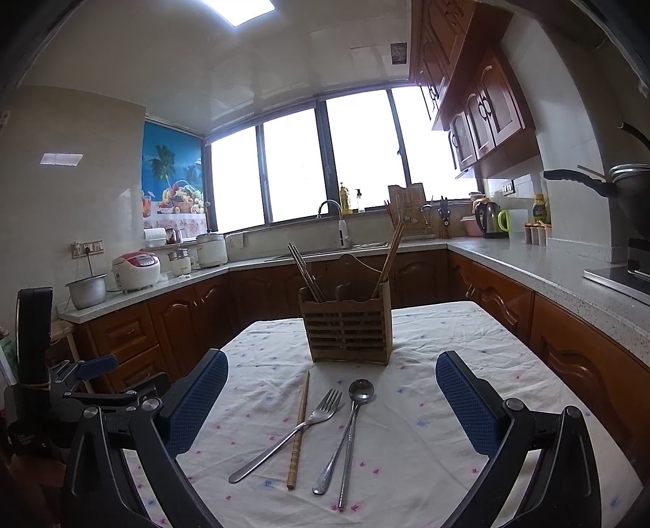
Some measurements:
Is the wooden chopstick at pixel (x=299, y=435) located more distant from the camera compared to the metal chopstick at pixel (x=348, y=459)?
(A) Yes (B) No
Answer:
(A)
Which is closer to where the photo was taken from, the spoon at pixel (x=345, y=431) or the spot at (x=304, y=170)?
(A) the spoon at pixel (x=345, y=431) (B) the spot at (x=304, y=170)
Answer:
(A)
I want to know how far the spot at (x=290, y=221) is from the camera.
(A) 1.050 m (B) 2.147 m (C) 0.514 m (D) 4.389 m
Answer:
(B)
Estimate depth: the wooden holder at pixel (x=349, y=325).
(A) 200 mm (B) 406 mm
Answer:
(B)
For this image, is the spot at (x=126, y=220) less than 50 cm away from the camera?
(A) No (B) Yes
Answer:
(A)
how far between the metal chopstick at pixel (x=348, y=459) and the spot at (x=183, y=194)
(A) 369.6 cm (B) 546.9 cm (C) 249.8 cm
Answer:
(C)
